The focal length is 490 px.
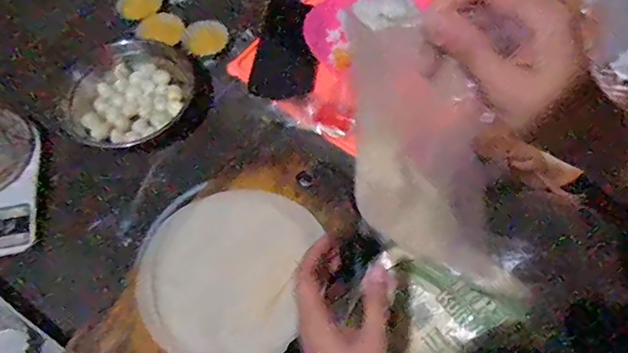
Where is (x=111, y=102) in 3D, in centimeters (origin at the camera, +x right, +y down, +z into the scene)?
(-29.7, -10.9, 73.7)

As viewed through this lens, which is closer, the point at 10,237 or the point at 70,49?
the point at 10,237

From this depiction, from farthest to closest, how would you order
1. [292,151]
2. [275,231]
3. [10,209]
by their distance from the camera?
[10,209], [292,151], [275,231]

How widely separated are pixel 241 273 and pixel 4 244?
33.1cm

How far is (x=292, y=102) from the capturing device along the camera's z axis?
64.6cm

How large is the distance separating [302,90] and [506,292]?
36.3cm

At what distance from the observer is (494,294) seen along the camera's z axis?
0.440 meters

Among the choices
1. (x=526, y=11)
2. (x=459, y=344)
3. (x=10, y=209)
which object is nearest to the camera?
(x=526, y=11)

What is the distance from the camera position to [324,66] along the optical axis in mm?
665

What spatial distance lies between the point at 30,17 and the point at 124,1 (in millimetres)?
138

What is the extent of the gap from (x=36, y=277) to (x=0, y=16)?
41.0cm

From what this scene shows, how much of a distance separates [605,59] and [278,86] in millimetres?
427

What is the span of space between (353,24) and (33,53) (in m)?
0.481

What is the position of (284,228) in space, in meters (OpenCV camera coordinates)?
(-0.032, 0.057, 0.537)

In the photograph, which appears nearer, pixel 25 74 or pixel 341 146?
pixel 341 146

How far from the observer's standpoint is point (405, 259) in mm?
479

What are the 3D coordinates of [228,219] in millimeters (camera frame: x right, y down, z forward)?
(-93, 48, 540)

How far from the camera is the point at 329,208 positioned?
55.1 cm

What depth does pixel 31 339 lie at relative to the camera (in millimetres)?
576

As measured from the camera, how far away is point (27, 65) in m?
0.745

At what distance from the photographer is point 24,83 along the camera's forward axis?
730mm

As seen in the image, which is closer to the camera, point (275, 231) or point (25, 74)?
point (275, 231)

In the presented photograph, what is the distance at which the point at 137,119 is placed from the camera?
2.369ft
